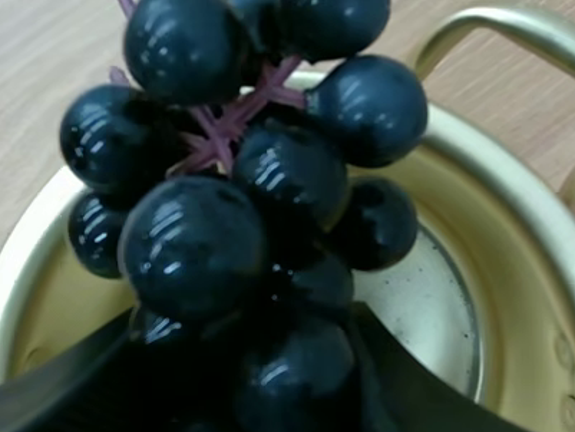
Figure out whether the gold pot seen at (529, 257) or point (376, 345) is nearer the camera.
The nearer one is point (376, 345).
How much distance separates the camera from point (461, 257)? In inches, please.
Looks like 7.5 inches.
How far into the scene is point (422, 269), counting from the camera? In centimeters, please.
Roughly 20.0 centimeters from the viewpoint.
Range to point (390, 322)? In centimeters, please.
20.1 centimeters from the camera.
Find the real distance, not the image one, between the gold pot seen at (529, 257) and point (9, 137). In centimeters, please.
About 19.7 centimeters.
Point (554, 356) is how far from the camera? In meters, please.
Looks like 0.143 meters.
